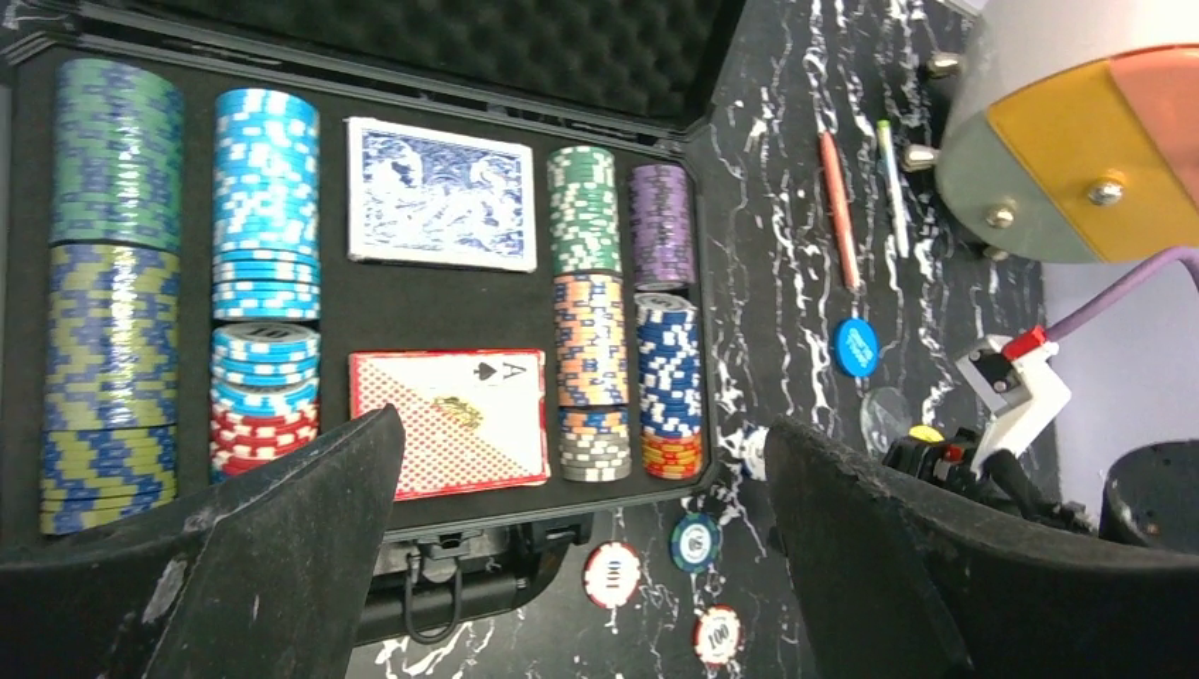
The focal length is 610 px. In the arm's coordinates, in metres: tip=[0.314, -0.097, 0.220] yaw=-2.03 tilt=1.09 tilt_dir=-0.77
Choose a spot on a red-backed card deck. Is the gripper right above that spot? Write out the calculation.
Red-backed card deck: pixel (464, 395)
Where the gripper would land: (417, 420)
Error right in the image ≈ 0.021 m
Error up in the image ≈ 0.012 m
Image right, in the arm's axes = (cos(yaw), sin(yaw)) = (cos(-2.03), sin(-2.03)) = (-0.443, -0.896)
Image up, in the arm's axes = (-sin(yaw), cos(yaw)) = (0.896, -0.443)
Move = error right * image right + error up * image up = 0.021 * (-0.443, -0.896) + 0.012 * (0.896, -0.443) = (0.001, -0.024) m
New position = tip + move = (0.314, -0.097) + (0.001, -0.024) = (0.315, -0.121) m
Length of the move = sqrt(0.001^2 + (-0.024)^2) = 0.024 m
Lined up (within 0.02 m)? 0.024 >= 0.02, so no
